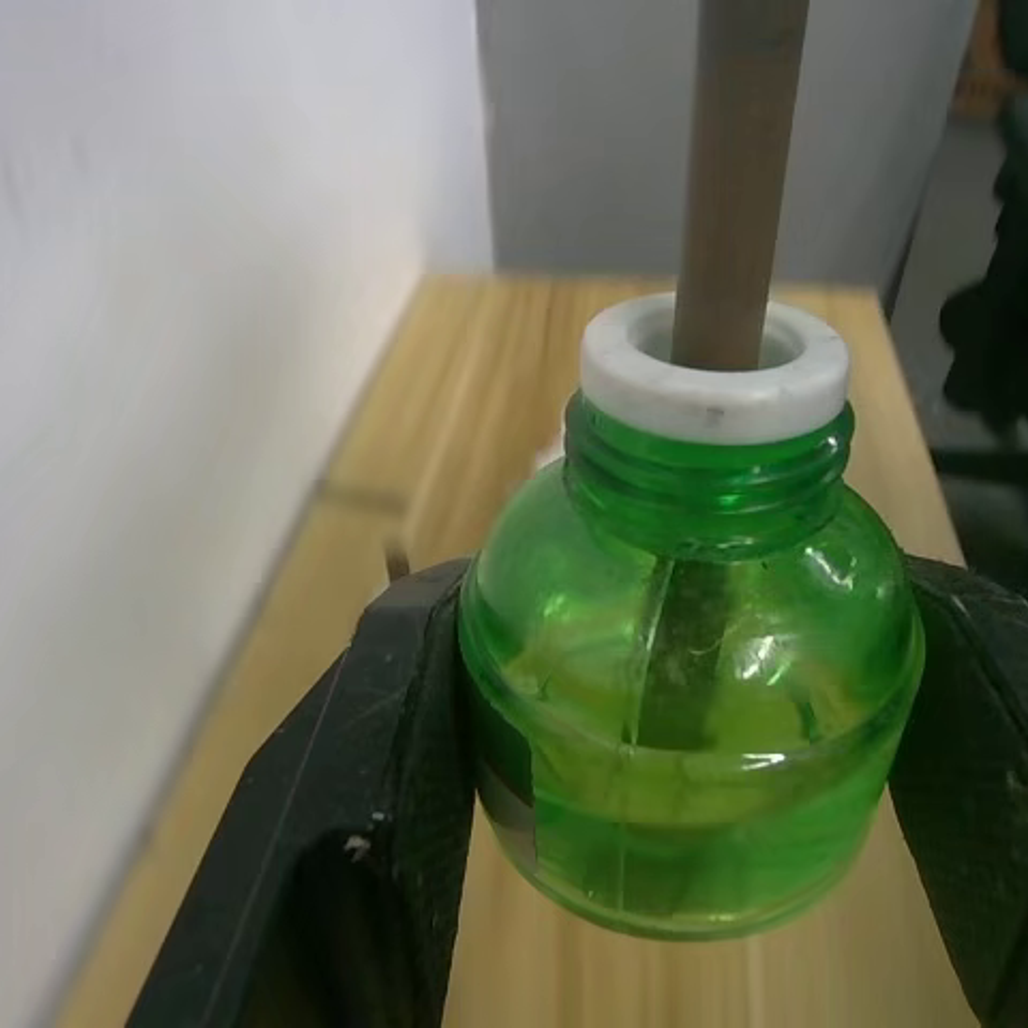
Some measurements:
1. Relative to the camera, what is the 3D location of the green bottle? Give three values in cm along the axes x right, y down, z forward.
(0.7, 1.0, 6.9)
